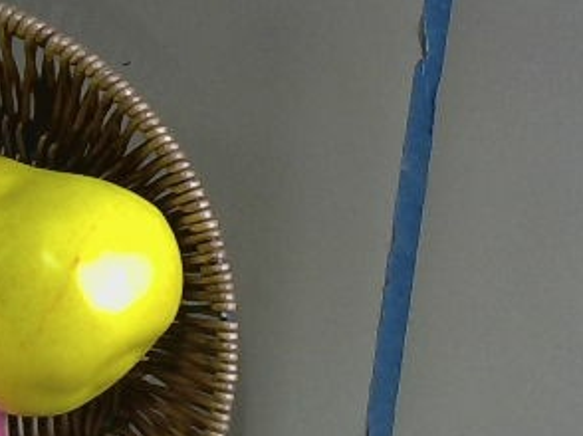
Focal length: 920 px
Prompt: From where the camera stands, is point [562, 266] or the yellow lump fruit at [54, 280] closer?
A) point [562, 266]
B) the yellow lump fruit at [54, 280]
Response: B

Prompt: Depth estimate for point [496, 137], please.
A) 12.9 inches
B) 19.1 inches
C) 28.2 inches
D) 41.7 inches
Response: A

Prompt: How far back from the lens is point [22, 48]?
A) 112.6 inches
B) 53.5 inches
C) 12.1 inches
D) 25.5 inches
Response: C

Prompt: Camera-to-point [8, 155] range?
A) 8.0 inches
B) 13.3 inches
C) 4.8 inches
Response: B

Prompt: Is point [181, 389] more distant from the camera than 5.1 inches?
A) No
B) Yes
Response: B

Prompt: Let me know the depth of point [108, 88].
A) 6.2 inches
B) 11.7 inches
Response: B

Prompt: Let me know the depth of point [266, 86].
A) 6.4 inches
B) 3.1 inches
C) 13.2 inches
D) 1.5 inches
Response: C

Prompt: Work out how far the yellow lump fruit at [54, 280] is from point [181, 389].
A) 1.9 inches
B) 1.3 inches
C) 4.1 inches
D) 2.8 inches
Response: D

